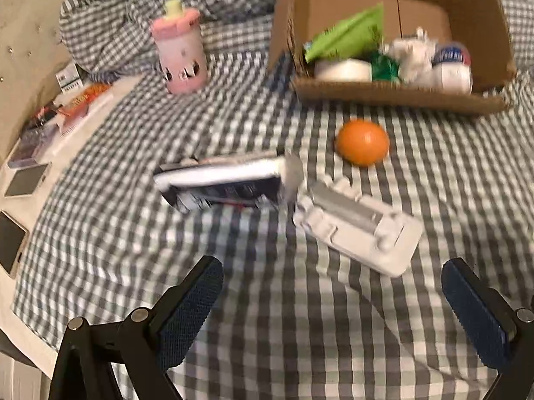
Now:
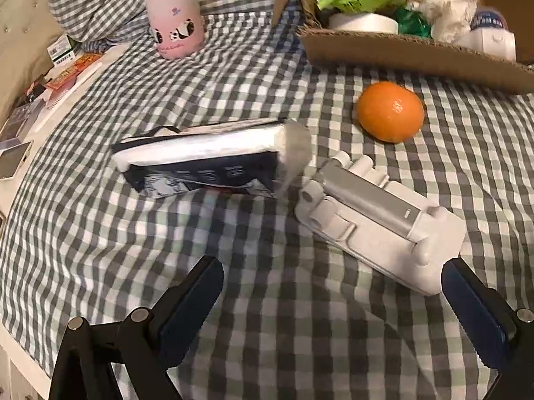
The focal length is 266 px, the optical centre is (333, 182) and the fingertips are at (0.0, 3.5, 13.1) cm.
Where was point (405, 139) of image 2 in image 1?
[376, 162]
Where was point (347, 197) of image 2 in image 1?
[330, 208]
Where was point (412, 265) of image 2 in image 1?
[379, 254]
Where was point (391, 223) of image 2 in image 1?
[363, 225]
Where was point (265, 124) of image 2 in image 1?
[270, 156]
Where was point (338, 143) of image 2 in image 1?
[323, 168]
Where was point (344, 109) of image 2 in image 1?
[328, 141]
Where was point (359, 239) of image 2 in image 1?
[340, 237]
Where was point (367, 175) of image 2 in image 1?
[345, 191]
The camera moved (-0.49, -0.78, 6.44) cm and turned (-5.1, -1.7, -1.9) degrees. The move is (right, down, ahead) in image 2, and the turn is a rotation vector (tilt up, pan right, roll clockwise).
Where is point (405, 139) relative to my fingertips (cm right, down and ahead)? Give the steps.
In image 1: (376, 162)
Lens distortion: too large to triangulate
Depth ≈ 20.3 cm
Right of the camera ≈ 5.7 cm
Down from the camera ≈ -3.4 cm
Offset = (right, down, depth) − fingertips = (5.7, -3.4, 20.3) − (0.0, 3.5, 13.1) = (5.7, -6.9, 7.2) cm
Would closing now pinch that exact spot? no
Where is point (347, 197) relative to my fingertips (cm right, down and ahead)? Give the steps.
In image 1: (330, 208)
Lens distortion: small
Corrected for the turn = (330, 208) rotated by (5.1, 1.7, 1.9) degrees = (337, 184)
Parallax in y = 184 − 197 = -13 px
Pixels from centre = 184 − 182 = 2 px
Depth = (focal length × move down − pixels from centre × move ahead) ÷ parallax = (266 × (-0.78) − 2 × 6.44) ÷ (-13) = (-207.48 − 12.88) ÷ (-13) = -220.36 ÷ (-13) = 17.0 cm
Right of the camera = (x − centre x) × depth ÷ focal length = (347 − 333) × 17.0 ÷ 266 = 0.9 cm
Down from the camera = (y − centre y) × depth ÷ focal length = (197 − 182) × 17.0 ÷ 266 = 1.0 cm
Offset = (right, down, depth) − fingertips = (0.9, 1.0, 17.0) − (0.0, 3.5, 13.1) = (0.9, -2.5, 3.9) cm
Would closing now pinch that exact spot? no
